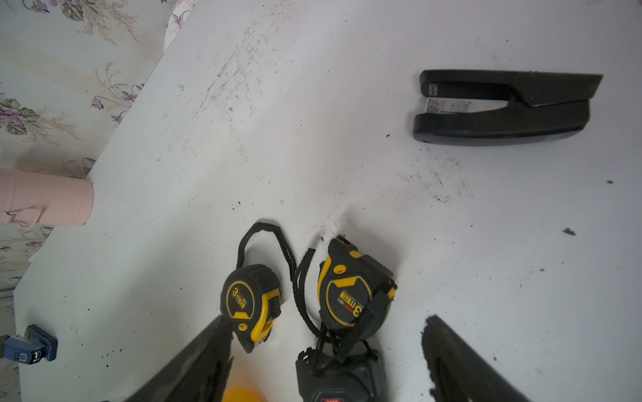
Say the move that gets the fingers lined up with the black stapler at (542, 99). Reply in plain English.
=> 14.0 centimeters to the right and 7.7 centimeters up.
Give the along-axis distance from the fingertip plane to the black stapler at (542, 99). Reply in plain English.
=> 9.5 centimeters ahead.
